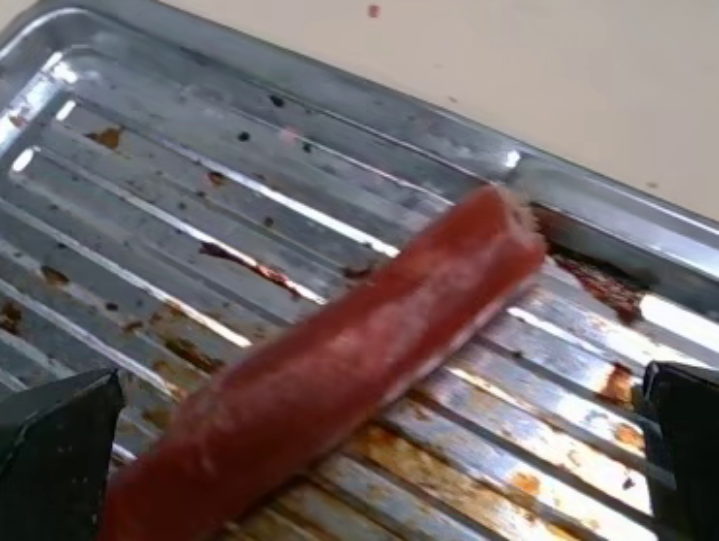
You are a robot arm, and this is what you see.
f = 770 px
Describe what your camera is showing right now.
A reddish sausage-like object lies diagonally on a ridged metal tray marked with brown and dark stains. The tray sits on a pale surface, and two dark gripper fingers show at the lower left and right edges.
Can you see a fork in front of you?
No, there's no fork.
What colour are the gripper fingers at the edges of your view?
Black.
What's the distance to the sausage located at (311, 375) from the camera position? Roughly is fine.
Somewhere near 10 centimetres.
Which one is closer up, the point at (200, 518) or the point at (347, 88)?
The point at (200, 518).
